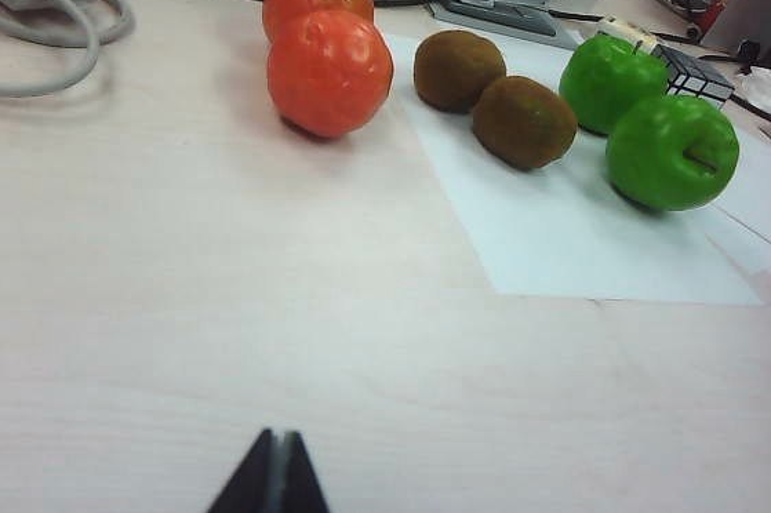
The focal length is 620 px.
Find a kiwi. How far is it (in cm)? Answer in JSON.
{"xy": [524, 123], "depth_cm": 42.2}
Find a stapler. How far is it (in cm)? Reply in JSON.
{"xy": [497, 2], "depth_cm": 65.2}
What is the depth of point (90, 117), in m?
0.337
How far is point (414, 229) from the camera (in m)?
0.354
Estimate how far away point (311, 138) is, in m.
0.392
